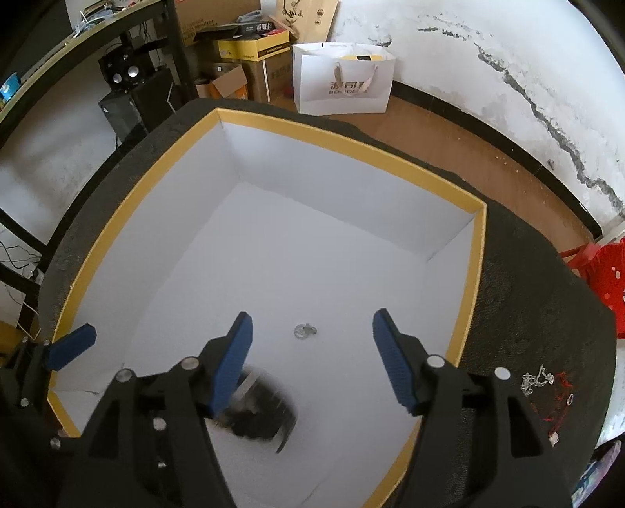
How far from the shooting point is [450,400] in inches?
2.12

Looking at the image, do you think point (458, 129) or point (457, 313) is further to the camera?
point (458, 129)

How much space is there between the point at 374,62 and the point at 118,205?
1023 millimetres

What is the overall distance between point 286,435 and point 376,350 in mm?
113

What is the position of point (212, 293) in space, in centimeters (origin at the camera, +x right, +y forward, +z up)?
(-9.7, 21.7, -3.8)

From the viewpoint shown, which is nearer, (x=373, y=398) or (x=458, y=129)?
(x=373, y=398)

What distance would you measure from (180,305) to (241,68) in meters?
1.07

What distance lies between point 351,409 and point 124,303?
0.23 m

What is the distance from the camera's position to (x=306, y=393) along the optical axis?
183mm

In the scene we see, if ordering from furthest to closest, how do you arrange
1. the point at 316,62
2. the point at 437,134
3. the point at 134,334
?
the point at 437,134 → the point at 316,62 → the point at 134,334

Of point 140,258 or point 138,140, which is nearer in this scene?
point 140,258

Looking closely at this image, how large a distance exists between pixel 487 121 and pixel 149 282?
1.58 meters

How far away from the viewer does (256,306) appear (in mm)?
214

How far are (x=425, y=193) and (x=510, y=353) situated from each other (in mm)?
220

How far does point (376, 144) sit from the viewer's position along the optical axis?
0.32 m

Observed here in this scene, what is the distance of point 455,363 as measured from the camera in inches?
3.82

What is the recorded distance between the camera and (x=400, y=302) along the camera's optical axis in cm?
21.5

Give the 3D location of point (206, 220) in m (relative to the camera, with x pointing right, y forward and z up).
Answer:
(-0.118, 0.247, 0.037)

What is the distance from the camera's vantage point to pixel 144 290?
7.62 inches

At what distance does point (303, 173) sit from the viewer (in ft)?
0.69

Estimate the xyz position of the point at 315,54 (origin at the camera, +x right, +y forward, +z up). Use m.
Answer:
(0.010, 0.760, 0.848)

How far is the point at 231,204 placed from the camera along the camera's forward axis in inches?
10.15

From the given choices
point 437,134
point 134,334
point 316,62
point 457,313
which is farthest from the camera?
point 437,134
